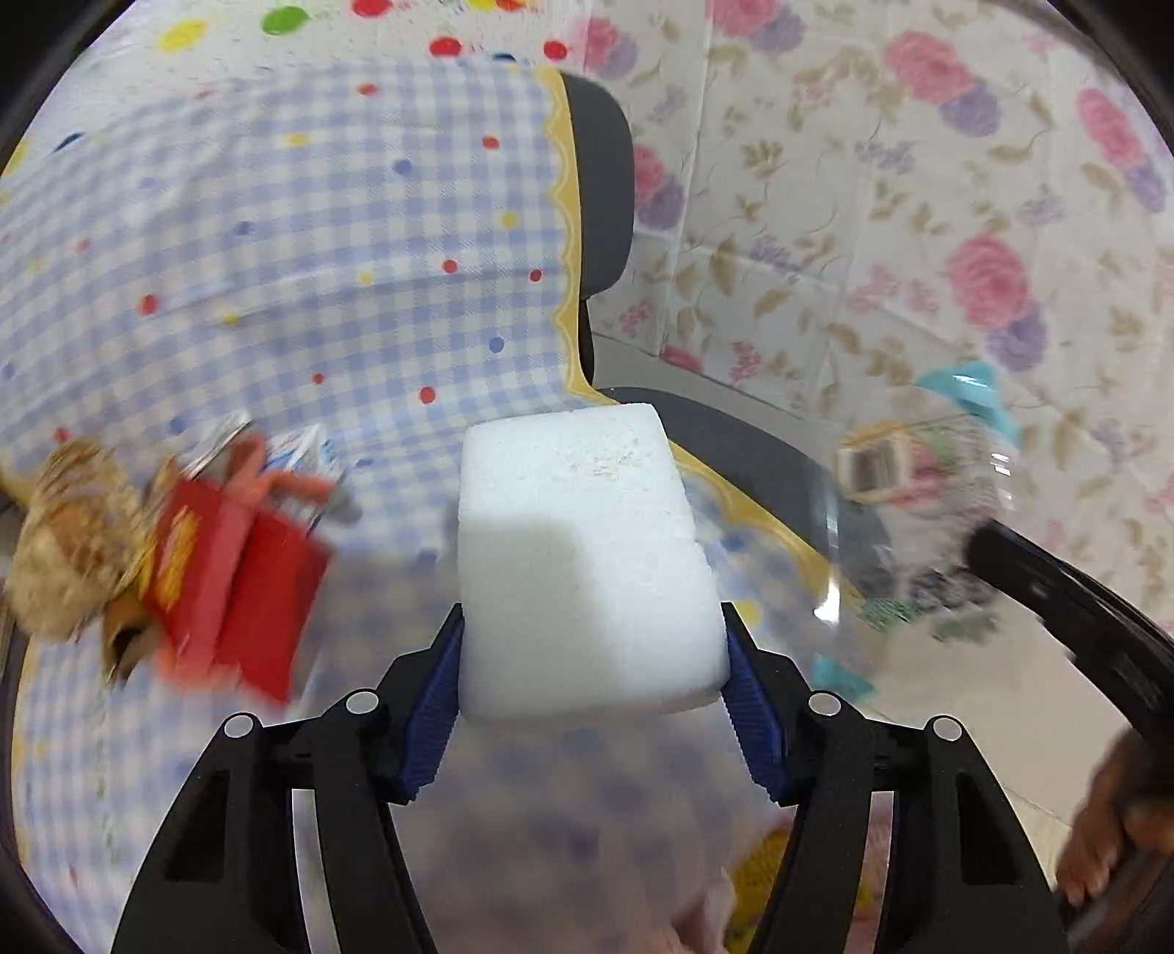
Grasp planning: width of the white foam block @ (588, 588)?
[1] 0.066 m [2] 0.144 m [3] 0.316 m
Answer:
1
